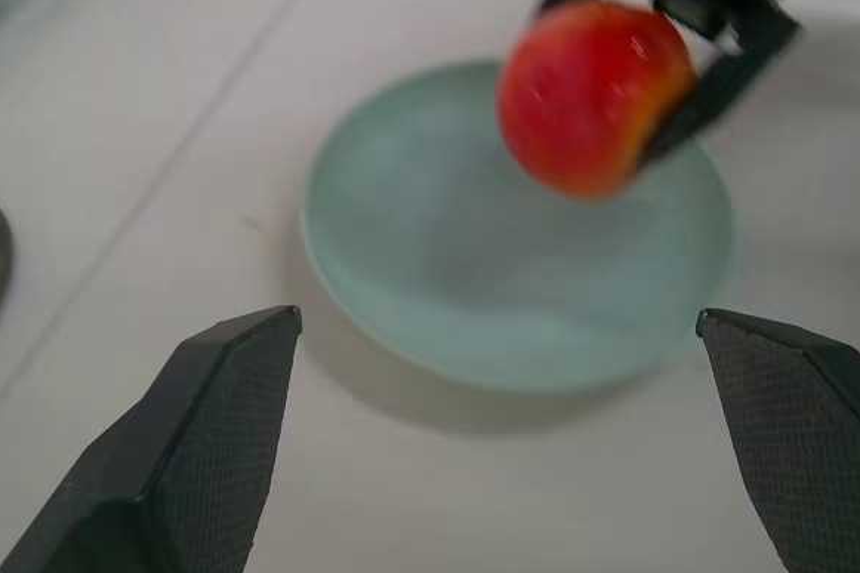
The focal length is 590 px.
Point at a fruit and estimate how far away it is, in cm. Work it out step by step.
Location: (589, 80)
Opposite edges: (518, 43), (652, 131)
Apparent size = √((652 - 518)² + (131 - 43)²) = 160 px
True size ≈ 6.0 cm
Depth = focal length × true size / apparent size = 590 × 6.0 / 160 = 22.1 cm
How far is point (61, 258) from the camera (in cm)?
28.4
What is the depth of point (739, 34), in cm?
21.2
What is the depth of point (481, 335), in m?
0.245
